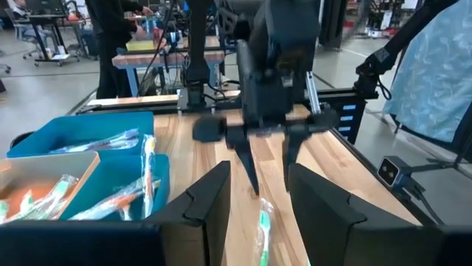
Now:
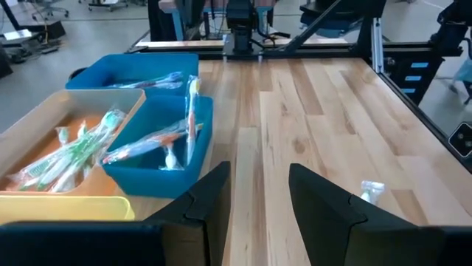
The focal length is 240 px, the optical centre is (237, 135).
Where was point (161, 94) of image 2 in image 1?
[116, 155]
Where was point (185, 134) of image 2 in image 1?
[142, 194]
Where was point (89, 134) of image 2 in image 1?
[37, 204]
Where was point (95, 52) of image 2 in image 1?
[41, 108]
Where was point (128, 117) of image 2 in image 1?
[81, 182]
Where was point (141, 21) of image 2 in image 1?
[94, 75]
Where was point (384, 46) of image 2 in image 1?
[319, 93]
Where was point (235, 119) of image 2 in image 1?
[192, 172]
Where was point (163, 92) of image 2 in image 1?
[118, 153]
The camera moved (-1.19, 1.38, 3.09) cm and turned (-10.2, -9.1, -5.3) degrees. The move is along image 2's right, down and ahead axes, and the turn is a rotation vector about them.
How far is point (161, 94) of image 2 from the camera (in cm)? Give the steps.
In image 1: (116, 155)
Lens distortion: small
Without the rotation = (116, 155) rotated by (10.2, 9.1, 5.3) degrees = (161, 103)
Parallax in y = 103 − 94 = 9 px, too small to triangulate
Estimated depth ≈ 46.6 cm
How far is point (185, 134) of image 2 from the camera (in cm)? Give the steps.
In image 1: (142, 194)
Lens distortion: small
Without the rotation = (142, 194) rotated by (10.2, 9.1, 5.3) degrees = (183, 142)
Parallax in y = 142 − 134 = 8 px, too small to triangulate
Estimated depth ≈ 40.7 cm
